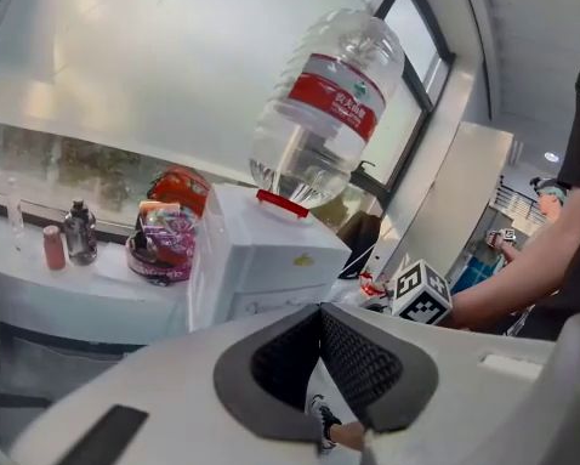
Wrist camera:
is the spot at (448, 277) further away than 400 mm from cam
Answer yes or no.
yes
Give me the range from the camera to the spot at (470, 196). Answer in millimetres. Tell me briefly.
The spot at (470, 196) is at a depth of 865 mm.
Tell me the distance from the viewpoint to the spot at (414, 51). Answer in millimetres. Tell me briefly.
From the viewpoint of this photo, the spot at (414, 51) is 838 mm away.
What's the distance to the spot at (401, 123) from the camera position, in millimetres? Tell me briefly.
The distance from the camera to the spot at (401, 123) is 1048 mm.
